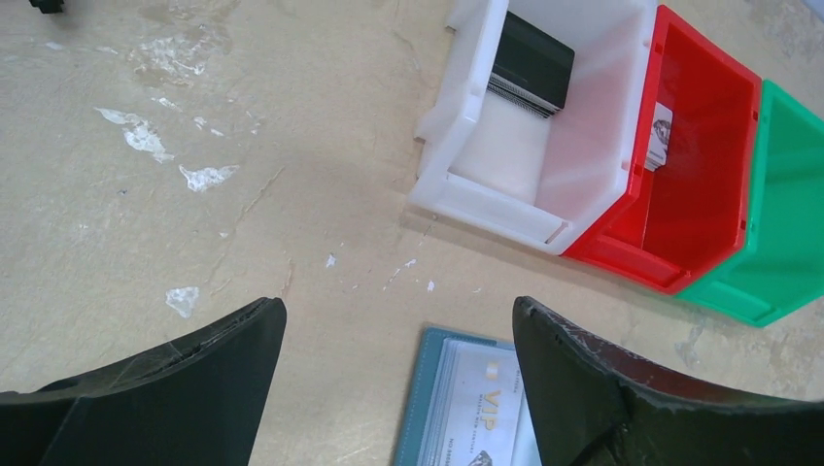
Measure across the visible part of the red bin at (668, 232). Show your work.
Real size ≈ 18.2 cm
Edges: (640, 283), (728, 56)
Size in pixels = √((728 − 640)² + (283 − 56)²) = 243 px
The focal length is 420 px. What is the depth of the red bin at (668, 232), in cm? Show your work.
Depth = focal length × real size / size in pixels = 420 × 18.2 / 243 = 31.5 cm
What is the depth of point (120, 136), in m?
0.223
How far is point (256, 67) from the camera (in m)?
0.253
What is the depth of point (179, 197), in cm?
23.3
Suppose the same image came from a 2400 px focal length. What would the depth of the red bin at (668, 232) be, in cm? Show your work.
Depth = focal length × real size / size in pixels = 2400 × 18.2 / 243 = 179.8 cm
